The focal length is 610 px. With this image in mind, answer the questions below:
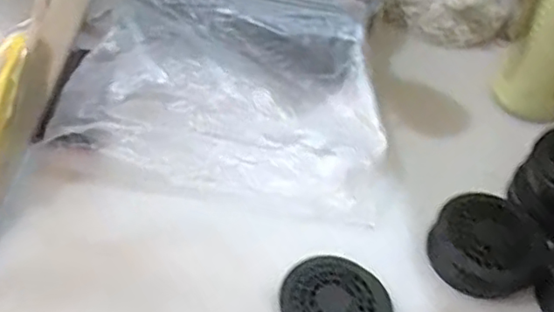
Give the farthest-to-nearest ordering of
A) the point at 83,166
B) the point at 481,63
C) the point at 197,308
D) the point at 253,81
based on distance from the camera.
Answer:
the point at 481,63 > the point at 253,81 > the point at 83,166 > the point at 197,308

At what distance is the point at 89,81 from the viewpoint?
2.141 ft

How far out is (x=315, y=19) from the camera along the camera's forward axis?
0.726m

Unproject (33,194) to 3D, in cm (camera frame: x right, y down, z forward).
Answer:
(-24.9, 3.9, 60.7)

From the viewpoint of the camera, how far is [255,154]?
0.653m

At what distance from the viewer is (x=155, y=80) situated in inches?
25.52

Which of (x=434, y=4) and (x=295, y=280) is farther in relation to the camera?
(x=434, y=4)

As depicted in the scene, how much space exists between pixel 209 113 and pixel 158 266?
0.576ft

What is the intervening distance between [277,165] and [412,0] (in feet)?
1.216

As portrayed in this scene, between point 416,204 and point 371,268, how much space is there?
97mm

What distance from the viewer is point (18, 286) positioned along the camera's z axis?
0.558 metres

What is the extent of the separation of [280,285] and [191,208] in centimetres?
11.8

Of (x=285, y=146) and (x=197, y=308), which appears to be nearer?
(x=197, y=308)

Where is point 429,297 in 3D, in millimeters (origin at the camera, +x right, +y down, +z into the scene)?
(149, 139, 612)

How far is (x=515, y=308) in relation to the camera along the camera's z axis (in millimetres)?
616

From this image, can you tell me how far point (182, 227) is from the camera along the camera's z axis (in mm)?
606

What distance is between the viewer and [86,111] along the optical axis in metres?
0.616

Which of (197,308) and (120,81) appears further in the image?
(120,81)

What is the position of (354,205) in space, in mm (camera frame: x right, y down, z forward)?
(82, 53, 655)

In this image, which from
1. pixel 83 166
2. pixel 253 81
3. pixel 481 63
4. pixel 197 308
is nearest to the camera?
pixel 197 308

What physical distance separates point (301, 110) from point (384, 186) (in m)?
0.124

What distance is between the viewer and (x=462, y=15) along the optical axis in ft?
2.774

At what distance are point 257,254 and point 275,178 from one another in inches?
3.41
